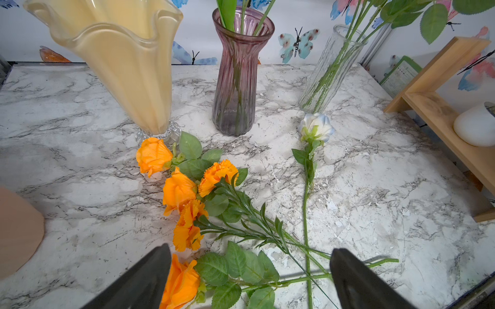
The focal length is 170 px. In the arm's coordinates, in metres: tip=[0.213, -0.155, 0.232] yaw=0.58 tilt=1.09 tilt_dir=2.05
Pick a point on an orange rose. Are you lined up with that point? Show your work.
Orange rose: pixel (153, 153)
Going straight down, the gripper lands at: (223, 275)
Offset right in the picture ≈ -0.141 m
Offset up in the picture ≈ 0.169 m
Picture right, in the arm's axes = (cos(yaw), sin(yaw)) = (cos(0.58), sin(0.58)) = (0.836, 0.548)
Picture up, in the arm's axes = (-sin(yaw), cos(yaw)) = (-0.548, 0.836)
Move = offset right × picture right + offset up × picture up = -0.141 × (0.836, 0.548) + 0.169 × (-0.548, 0.836) = (-0.210, 0.064) m
Target = tip + move = (0.213, -0.155) + (-0.210, 0.064) = (0.003, -0.091) m
Distance to move = √((-0.210)² + 0.064²) = 0.220 m
Lined up (within 0.02 m)? 0.220 ≥ 0.02, so no
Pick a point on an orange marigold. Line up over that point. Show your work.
Orange marigold: pixel (222, 170)
Going straight down, the gripper lands at: (223, 275)
Offset right in the picture ≈ -0.018 m
Offset up in the picture ≈ 0.134 m
Picture right, in the arm's axes = (cos(yaw), sin(yaw)) = (cos(0.58), sin(0.58)) = (0.836, 0.548)
Picture up, in the arm's axes = (-sin(yaw), cos(yaw)) = (-0.548, 0.836)
Move = offset right × picture right + offset up × picture up = -0.018 × (0.836, 0.548) + 0.134 × (-0.548, 0.836) = (-0.088, 0.102) m
Target = tip + move = (0.213, -0.155) + (-0.088, 0.102) = (0.125, -0.053) m
Distance to move = √((-0.088)² + 0.102²) = 0.135 m
Lined up already (within 0.02 m)? 0.135 ≥ 0.02, so no
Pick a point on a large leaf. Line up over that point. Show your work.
Large leaf: pixel (434, 19)
Going straight down, the gripper lands at: (223, 275)
Offset right in the picture ≈ 0.296 m
Offset up in the picture ≈ 0.322 m
Picture right, in the arm's axes = (cos(yaw), sin(yaw)) = (cos(0.58), sin(0.58)) = (0.836, 0.548)
Picture up, in the arm's axes = (-sin(yaw), cos(yaw)) = (-0.548, 0.836)
Move = offset right × picture right + offset up × picture up = 0.296 × (0.836, 0.548) + 0.322 × (-0.548, 0.836) = (0.071, 0.431) m
Target = tip + move = (0.213, -0.155) + (0.071, 0.431) = (0.284, 0.276) m
Distance to move = √(0.071² + 0.431²) = 0.437 m
Lined up already (within 0.02 m)? 0.437 ≥ 0.02, so no
